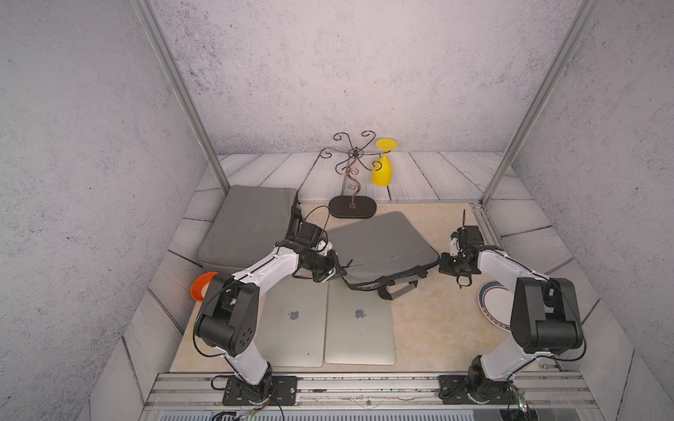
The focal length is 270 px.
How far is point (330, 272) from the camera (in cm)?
81.3
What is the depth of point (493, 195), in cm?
121.1
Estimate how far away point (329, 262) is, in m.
0.802
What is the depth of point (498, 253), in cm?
63.3
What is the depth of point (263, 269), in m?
0.551
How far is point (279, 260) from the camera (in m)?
0.602
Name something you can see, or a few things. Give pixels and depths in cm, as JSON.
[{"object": "grey flat laptop sleeve", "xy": [242, 231], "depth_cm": 102.7}]
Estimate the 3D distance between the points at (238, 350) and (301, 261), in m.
0.257
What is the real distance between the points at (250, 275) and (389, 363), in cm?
52.2
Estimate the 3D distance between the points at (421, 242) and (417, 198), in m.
0.286
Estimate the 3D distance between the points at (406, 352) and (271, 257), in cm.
52.6
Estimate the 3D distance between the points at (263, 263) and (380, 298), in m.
0.484
